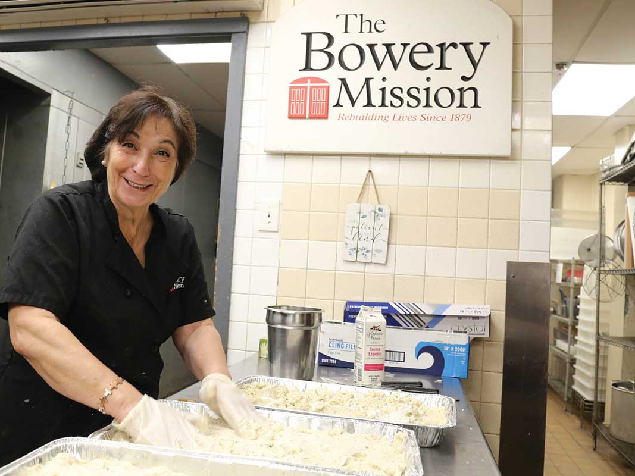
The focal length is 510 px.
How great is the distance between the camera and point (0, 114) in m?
3.67

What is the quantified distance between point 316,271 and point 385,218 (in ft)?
1.30

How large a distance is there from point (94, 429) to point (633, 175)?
4.33m

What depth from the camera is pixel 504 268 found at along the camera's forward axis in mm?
2198

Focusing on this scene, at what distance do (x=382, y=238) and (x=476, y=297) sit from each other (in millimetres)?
480

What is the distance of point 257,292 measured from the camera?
2378mm

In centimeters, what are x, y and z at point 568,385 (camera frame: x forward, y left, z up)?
(563, -278, -164)

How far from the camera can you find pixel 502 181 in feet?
7.29

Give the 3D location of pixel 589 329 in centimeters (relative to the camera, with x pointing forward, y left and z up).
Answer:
(504, -269, -91)

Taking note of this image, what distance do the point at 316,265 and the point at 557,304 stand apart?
5.33 metres

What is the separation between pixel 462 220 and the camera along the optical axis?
2.24 meters

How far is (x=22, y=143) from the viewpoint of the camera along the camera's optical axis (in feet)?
12.0

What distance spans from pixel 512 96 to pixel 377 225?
83cm

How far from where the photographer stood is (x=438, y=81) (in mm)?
2271

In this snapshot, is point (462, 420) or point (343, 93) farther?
point (343, 93)

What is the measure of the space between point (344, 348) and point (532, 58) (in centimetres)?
151

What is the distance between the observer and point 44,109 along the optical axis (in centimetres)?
364

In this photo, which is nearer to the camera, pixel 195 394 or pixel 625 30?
pixel 195 394

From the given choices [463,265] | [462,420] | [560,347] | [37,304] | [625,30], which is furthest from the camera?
[560,347]

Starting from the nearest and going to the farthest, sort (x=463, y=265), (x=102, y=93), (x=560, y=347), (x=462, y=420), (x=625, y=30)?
(x=462, y=420) < (x=463, y=265) < (x=625, y=30) < (x=102, y=93) < (x=560, y=347)

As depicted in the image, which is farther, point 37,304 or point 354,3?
point 354,3

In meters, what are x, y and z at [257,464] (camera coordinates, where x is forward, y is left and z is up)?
(0.84, 0.10, -0.37)

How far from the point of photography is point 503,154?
2.19 m
